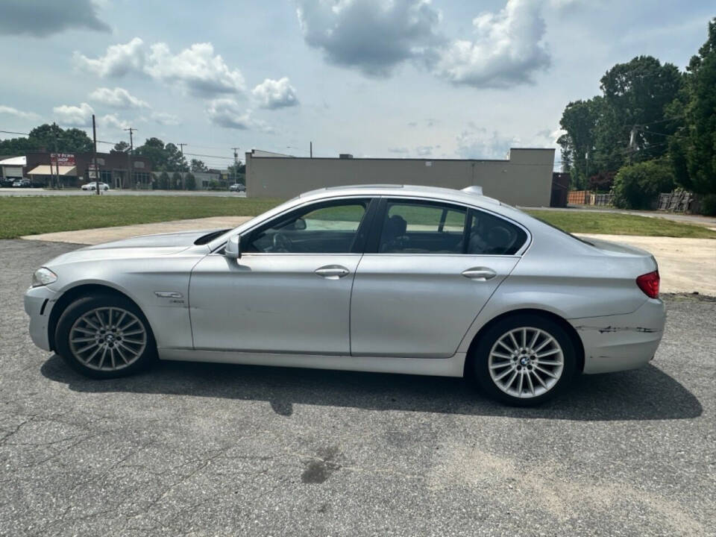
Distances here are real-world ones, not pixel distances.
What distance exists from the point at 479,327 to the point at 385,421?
3.07ft

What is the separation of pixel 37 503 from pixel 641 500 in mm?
3115

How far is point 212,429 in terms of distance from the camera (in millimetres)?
3145

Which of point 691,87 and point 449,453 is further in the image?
point 691,87

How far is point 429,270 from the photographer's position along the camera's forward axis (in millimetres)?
3445

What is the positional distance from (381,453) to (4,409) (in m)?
2.63

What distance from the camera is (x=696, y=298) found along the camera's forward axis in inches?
281

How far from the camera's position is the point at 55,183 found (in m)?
79.4

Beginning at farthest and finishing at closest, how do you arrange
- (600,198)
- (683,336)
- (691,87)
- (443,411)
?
(600,198), (691,87), (683,336), (443,411)

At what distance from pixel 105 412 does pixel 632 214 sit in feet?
122

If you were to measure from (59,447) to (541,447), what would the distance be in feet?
9.77

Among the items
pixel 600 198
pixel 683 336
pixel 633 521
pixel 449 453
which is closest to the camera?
pixel 633 521

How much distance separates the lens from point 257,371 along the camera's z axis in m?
4.15

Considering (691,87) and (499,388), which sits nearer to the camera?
(499,388)

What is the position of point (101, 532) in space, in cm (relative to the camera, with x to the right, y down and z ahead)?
(-119, 123, 222)

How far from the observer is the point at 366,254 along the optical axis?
3570 millimetres

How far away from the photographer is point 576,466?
2830 millimetres

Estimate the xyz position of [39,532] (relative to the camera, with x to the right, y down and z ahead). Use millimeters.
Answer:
(-1466, 1216, 2191)

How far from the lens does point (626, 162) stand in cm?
6400

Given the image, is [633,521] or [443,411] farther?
[443,411]

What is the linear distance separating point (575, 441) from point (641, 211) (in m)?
48.3

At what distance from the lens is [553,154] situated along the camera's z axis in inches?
1816

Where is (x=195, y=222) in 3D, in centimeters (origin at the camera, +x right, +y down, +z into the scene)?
(-576, -163, 1694)
